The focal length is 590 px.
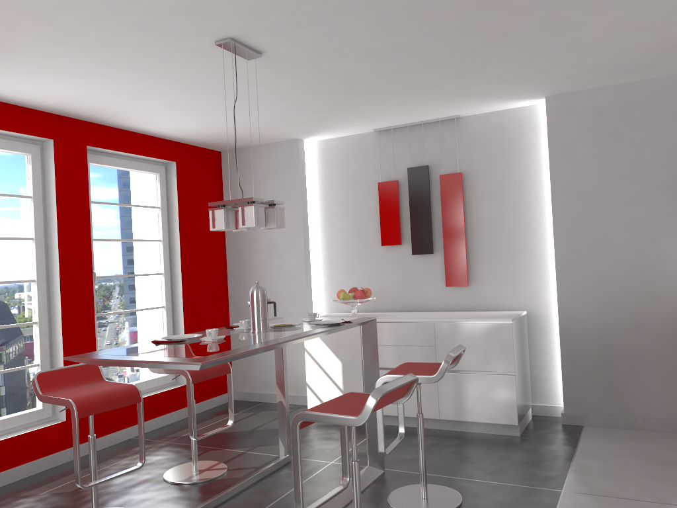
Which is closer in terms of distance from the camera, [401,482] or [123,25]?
[123,25]

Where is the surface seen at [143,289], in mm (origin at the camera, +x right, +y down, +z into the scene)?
(-1751, 318, 5274)

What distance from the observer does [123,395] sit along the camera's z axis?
319cm

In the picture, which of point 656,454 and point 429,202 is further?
point 429,202

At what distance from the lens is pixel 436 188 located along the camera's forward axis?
531 cm

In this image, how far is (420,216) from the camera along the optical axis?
17.4 ft

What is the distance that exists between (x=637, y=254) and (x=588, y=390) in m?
1.11

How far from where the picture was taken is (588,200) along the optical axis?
453cm

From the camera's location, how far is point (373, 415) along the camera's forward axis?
378 cm

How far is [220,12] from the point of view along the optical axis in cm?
283

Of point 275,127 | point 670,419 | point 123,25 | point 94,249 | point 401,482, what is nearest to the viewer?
point 123,25

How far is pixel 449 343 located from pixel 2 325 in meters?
3.26

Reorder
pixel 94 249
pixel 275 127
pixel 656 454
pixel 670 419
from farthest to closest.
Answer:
pixel 275 127, pixel 94 249, pixel 670 419, pixel 656 454

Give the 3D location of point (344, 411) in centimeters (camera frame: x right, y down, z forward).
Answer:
(3, 66, 244)

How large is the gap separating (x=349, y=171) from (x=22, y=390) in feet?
10.9

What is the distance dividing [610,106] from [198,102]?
310 cm

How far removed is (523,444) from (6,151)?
425cm

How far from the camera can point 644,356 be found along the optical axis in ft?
14.3

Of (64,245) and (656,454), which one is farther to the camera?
(64,245)

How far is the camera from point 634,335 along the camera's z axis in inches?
173

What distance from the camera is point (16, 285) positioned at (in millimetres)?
4206

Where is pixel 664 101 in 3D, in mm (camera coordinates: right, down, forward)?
(2386, -1114, 4287)

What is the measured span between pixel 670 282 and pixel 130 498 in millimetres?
3967
